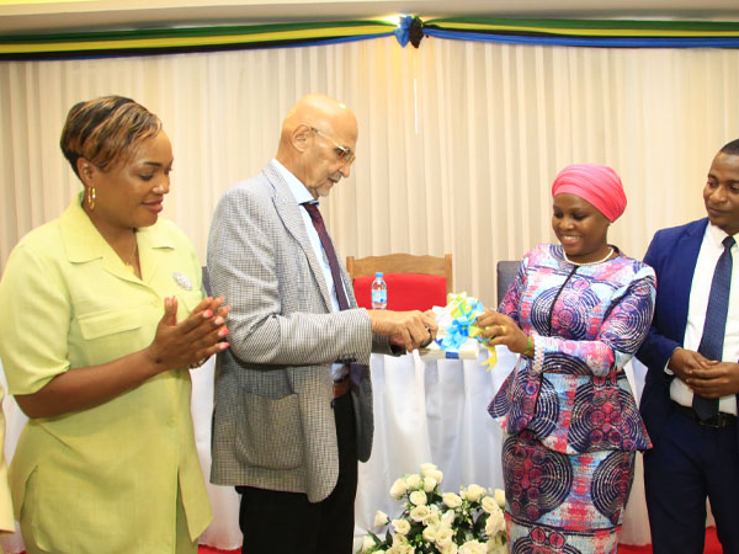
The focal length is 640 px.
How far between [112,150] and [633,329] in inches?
56.7

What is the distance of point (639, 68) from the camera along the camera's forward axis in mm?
5520

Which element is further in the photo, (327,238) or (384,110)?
(384,110)

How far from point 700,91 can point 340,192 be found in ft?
10.9

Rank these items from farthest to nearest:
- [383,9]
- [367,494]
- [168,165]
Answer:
[383,9] > [367,494] > [168,165]

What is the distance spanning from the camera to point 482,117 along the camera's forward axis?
18.4 feet

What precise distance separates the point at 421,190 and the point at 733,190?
12.8 feet

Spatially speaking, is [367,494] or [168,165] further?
[367,494]

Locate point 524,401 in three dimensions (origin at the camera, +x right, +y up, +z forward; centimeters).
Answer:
(46, -37, 189)

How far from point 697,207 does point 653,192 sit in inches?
16.7

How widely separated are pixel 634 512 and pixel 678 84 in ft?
13.5

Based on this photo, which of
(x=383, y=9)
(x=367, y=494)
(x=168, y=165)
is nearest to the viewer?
(x=168, y=165)

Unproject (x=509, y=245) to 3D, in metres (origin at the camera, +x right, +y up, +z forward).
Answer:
(1.25, 0.28, 5.66)

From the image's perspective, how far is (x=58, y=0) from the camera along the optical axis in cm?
525

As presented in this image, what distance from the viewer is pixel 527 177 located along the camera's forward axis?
564 centimetres

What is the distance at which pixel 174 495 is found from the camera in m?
1.47

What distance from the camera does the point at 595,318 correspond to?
73.4 inches

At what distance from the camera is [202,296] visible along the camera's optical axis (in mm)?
1643

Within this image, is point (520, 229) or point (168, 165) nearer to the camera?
point (168, 165)

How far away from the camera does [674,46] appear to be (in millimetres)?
5400

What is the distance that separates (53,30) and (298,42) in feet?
6.99

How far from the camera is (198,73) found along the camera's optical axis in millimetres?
5773

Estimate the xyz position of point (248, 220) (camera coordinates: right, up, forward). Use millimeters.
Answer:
(-284, 132, 1524)
